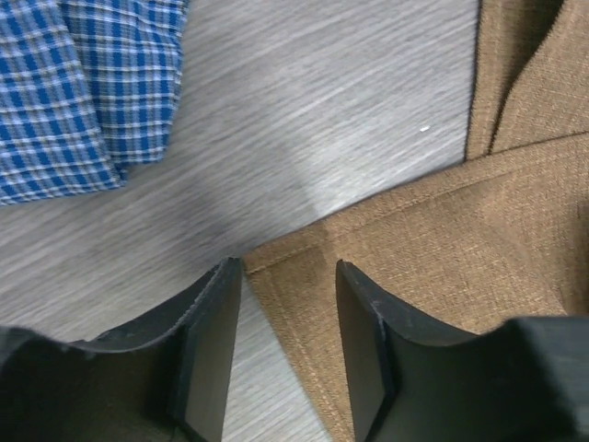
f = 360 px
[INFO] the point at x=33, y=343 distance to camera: 0.03 m
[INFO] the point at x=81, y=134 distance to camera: 0.11 m
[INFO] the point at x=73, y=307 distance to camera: 0.14 m
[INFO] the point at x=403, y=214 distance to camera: 0.16 m
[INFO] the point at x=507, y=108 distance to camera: 0.17 m
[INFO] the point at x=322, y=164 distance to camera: 0.15 m
